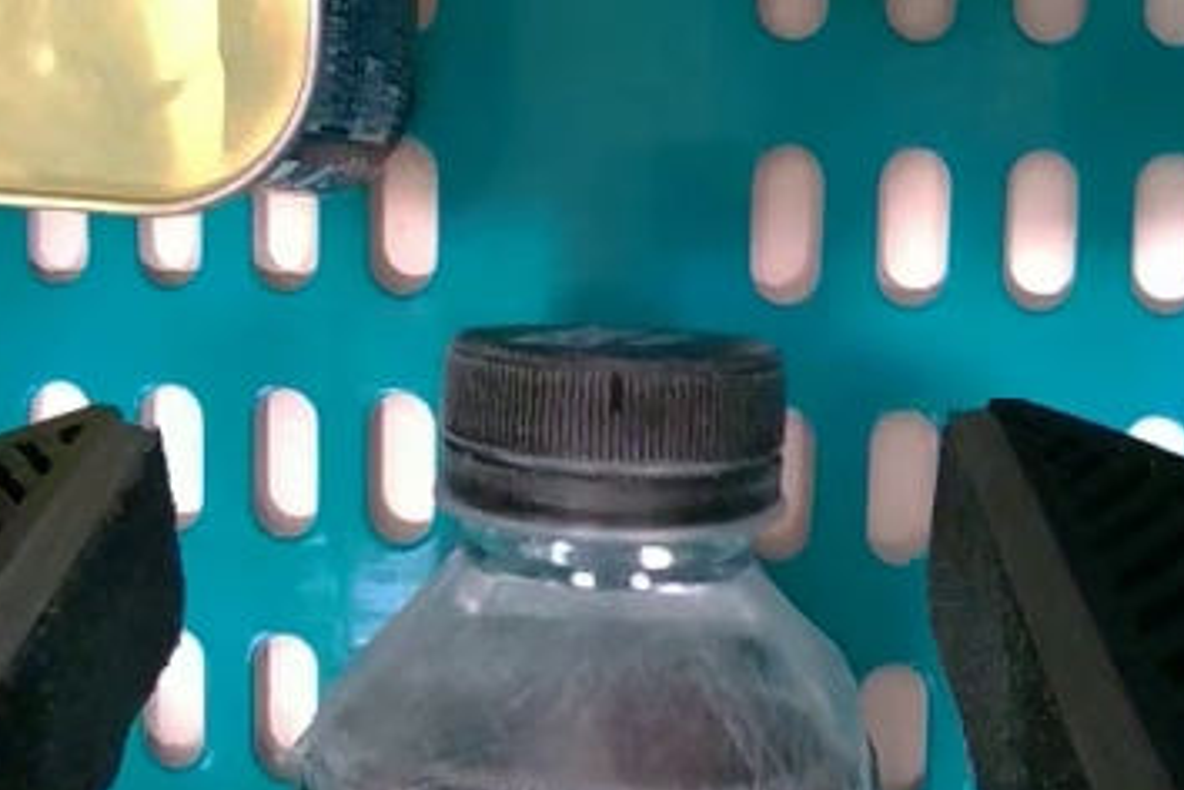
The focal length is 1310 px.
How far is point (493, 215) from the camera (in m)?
0.191
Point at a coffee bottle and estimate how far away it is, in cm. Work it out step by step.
Position in the image: (580, 697)
Endpoints: (306, 736), (864, 736)
Size in the image = 864 - 306 = 558 px
Real size ≈ 6.1 cm
Distance from the camera = focal length × real size / size in the image = 1310 × 6.1 / 558 = 14.3 cm
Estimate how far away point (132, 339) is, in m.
0.197
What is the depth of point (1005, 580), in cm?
9.7
